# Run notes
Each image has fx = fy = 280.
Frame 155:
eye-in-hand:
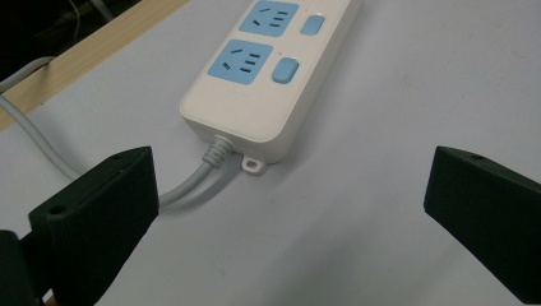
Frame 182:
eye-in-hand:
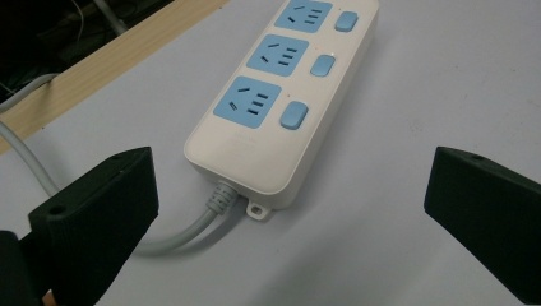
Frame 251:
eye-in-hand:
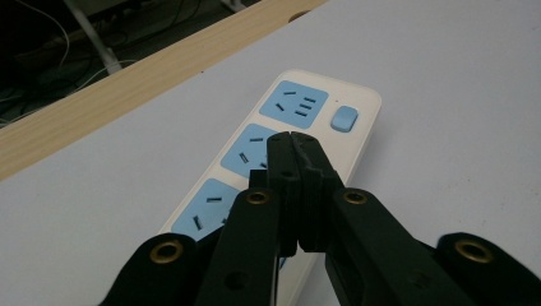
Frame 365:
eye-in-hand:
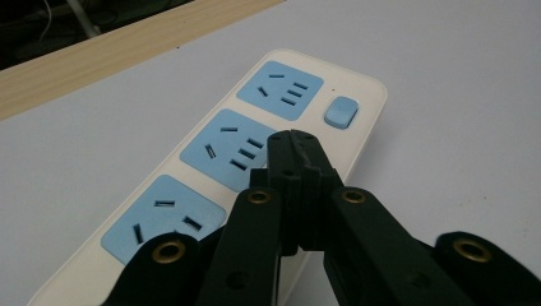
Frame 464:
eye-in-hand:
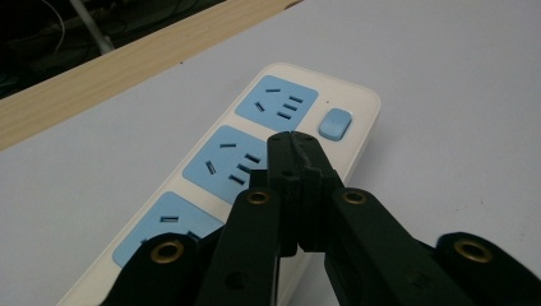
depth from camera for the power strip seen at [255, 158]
The power strip seen at [255, 158] appears at a camera distance of 129 mm.
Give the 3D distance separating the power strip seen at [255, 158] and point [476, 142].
From the power strip seen at [255, 158] to point [476, 142] it is 130 mm.
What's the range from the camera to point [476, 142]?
Point [476, 142] sits 159 mm from the camera.
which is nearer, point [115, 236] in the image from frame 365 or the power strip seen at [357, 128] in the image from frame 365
The nearer to the camera, of point [115, 236] in the image from frame 365 and the power strip seen at [357, 128] in the image from frame 365, is point [115, 236] in the image from frame 365.
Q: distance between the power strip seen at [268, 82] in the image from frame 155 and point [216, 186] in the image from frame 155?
The distance of the power strip seen at [268, 82] in the image from frame 155 from point [216, 186] in the image from frame 155 is about 72 mm.
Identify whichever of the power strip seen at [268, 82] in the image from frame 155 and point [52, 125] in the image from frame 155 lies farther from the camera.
Of the power strip seen at [268, 82] in the image from frame 155 and point [52, 125] in the image from frame 155, the more remote from the camera is point [52, 125] in the image from frame 155.
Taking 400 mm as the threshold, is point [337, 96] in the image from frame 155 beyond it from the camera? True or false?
false
